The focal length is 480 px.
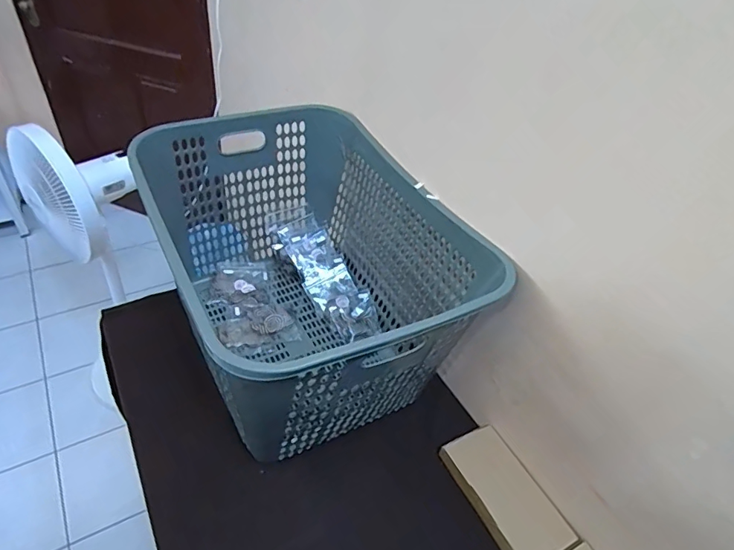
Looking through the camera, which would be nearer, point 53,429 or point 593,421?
point 593,421

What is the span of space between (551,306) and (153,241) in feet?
6.405

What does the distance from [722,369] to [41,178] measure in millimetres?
1268

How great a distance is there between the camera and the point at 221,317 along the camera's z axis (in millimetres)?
943

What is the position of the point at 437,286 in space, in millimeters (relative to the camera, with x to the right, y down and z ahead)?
(118, 20, 831)

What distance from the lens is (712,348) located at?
669 millimetres

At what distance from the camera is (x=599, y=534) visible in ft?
2.303

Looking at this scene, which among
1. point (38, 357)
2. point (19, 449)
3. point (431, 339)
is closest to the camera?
point (431, 339)

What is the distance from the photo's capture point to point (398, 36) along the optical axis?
5.548 feet

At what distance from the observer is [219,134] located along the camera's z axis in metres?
0.869

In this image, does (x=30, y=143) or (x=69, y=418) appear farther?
(x=69, y=418)

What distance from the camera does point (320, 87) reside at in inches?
66.50

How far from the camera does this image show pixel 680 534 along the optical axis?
65.1 centimetres

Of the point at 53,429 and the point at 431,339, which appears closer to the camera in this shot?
the point at 431,339

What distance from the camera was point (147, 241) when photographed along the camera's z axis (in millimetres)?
2199

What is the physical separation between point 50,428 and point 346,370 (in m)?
1.462

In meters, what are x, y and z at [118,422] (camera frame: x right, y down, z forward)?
(-0.844, 0.501, 1.554)

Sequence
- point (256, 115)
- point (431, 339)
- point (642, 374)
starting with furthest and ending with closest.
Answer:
point (256, 115) > point (642, 374) > point (431, 339)

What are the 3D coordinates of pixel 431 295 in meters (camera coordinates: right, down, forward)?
(0.110, 0.036, 0.846)

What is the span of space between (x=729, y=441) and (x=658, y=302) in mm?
239

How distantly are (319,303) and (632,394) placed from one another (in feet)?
1.825

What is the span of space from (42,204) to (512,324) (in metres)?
1.063

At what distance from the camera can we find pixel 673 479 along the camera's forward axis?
0.674 meters
